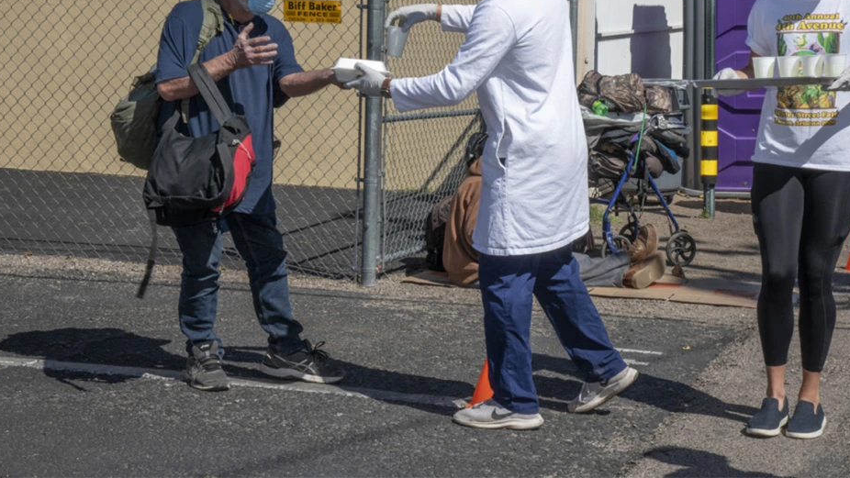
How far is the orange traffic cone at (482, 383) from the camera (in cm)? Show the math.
Edges: (486, 359), (468, 406)
Real span ≈ 21.1 cm
Apparent span = sqrt((486 - 468)^2 + (406 - 359)^2) = 50 px
Focal length ≈ 1180 px
Distance = focal length * real span / apparent span = 1180 * 21.1 / 50 = 498.0 cm
